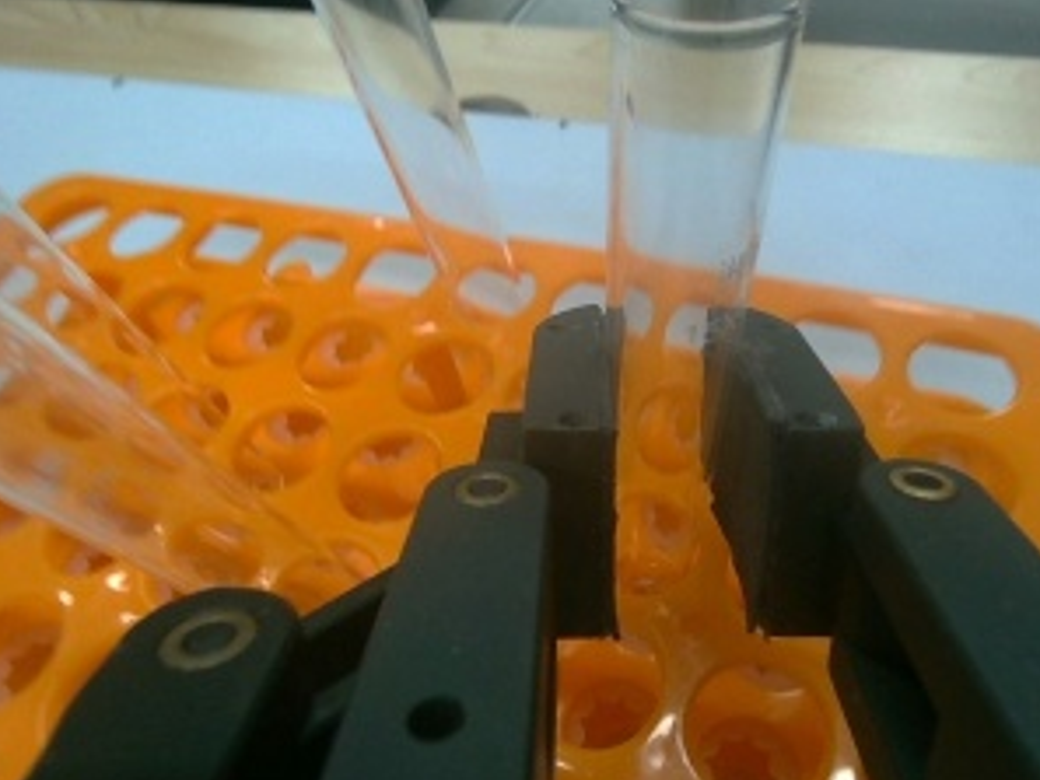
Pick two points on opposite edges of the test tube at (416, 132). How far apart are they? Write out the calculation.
Physical size: about 1.4 cm
Edge pixels: (384, 148), (460, 113)
Size in the image = sqrt((460 - 384)^2 + (148 - 113)^2) = 84 px
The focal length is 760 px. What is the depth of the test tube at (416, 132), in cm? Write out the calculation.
Distance = focal length * physical size / size in the image = 760 * 1.4 / 84 = 12.7 cm
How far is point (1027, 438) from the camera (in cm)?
12.3
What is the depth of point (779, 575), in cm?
8.2
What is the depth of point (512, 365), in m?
0.14
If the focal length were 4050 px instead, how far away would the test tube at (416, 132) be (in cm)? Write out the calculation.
Distance = focal length * physical size / size in the image = 4050 * 1.4 / 84 = 67.5 cm
